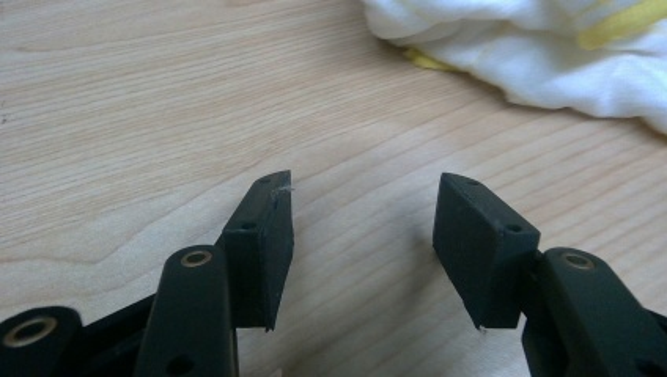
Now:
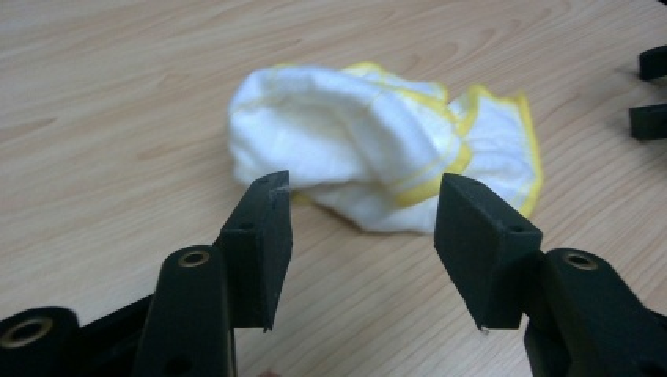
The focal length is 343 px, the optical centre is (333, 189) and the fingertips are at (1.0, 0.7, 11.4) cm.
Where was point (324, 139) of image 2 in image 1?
out of view
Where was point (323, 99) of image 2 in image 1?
out of view
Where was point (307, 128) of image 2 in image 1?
out of view
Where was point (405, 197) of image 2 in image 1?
[593, 31]
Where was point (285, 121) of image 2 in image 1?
out of view
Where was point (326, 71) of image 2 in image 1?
out of view
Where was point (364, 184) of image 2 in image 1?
[527, 31]
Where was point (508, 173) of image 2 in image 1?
out of view
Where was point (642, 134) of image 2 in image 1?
out of view
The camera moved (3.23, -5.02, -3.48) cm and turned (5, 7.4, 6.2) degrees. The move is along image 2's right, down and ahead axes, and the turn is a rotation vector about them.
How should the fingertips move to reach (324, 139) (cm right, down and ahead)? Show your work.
Same point in image 1: out of view, so can't triangulate
Estimated depth ≈ 15.8 cm
Right of the camera = (x - centre x) × depth / focal length = (324 - 333) × 15.8 / 343 = -0.4 cm
Down from the camera = (y - centre y) × depth / focal length = (139 - 189) × 15.8 / 343 = -2.3 cm
From the fingertips = (right, down, depth) - fingertips = (-0.4, -2.3, 15.8) - (1.0, 0.7, 11.4) = (-1.4, -3.0, 4.4) cm
Between the fingers? no
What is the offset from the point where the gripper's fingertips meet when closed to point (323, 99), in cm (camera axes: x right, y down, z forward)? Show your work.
Same point in image 1: out of view, so can't triangulate
Estimated depth ≈ 14.7 cm
Right of the camera = (x - centre x) × depth / focal length = (323 - 333) × 14.7 / 343 = -0.4 cm
Down from the camera = (y - centre y) × depth / focal length = (99 - 189) × 14.7 / 343 = -3.9 cm
From the fingertips = (right, down, depth) - fingertips = (-0.4, -3.9, 14.7) - (1.0, 0.7, 11.4) = (-1.4, -4.6, 3.3) cm
Between the fingers? no
